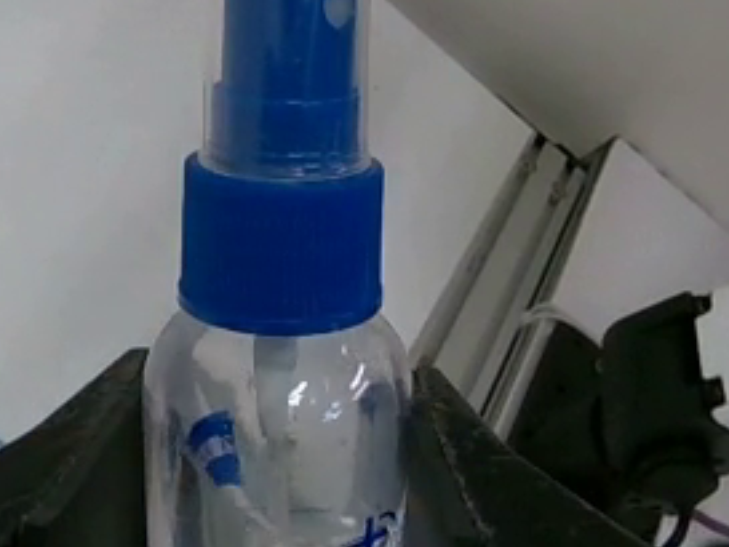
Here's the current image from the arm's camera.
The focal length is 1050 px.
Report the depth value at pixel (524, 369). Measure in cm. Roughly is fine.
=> 63 cm
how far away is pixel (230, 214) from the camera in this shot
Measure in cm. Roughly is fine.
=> 11 cm
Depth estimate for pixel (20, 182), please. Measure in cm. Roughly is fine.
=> 51 cm
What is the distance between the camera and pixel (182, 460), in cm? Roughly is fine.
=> 12 cm
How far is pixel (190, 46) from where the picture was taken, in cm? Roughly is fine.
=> 62 cm
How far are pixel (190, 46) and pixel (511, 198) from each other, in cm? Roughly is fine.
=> 24 cm
